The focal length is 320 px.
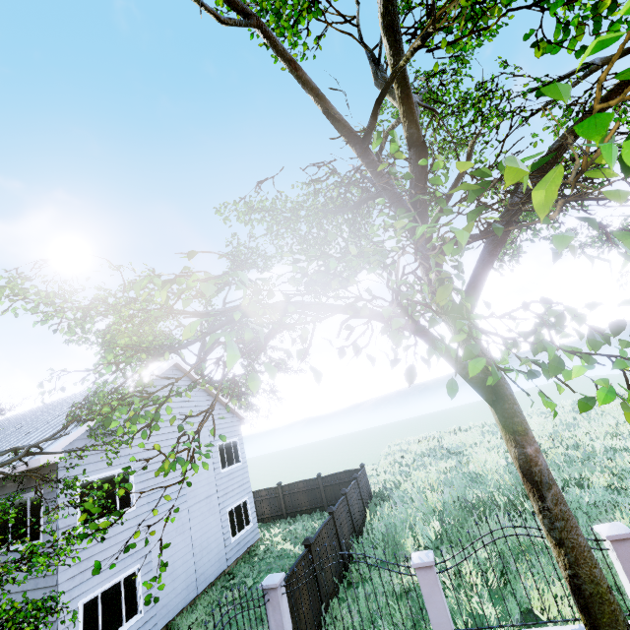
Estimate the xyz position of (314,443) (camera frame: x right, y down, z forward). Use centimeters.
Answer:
(-12, 3023, 7412)

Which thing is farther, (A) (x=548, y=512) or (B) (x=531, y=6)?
(A) (x=548, y=512)

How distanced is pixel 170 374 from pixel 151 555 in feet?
21.8

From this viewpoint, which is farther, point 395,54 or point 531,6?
point 395,54

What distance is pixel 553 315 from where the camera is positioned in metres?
2.09

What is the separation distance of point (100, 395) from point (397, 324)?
6835 mm

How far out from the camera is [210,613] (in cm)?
1052

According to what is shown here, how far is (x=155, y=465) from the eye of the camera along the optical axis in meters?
12.0

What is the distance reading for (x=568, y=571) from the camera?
15.9 feet

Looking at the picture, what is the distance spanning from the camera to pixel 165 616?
1048 cm

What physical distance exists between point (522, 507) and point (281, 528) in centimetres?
1213

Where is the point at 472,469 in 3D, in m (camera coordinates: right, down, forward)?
(9.13, 8.90, 18.20)

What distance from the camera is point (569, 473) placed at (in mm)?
14422

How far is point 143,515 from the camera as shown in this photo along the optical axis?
1090 centimetres

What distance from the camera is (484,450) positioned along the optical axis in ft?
71.8

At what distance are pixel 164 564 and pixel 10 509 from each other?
7.12m

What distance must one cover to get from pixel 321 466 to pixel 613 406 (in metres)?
28.9

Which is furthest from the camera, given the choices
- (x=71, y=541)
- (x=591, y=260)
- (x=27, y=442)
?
(x=27, y=442)

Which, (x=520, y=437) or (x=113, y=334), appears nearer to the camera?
(x=520, y=437)

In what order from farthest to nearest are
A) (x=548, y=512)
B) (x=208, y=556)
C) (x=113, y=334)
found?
(x=208, y=556), (x=113, y=334), (x=548, y=512)

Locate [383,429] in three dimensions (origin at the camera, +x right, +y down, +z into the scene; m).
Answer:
(13.64, 22.86, 62.78)

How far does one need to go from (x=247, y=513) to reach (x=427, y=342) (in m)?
15.2

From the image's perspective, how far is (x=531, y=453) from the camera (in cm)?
534
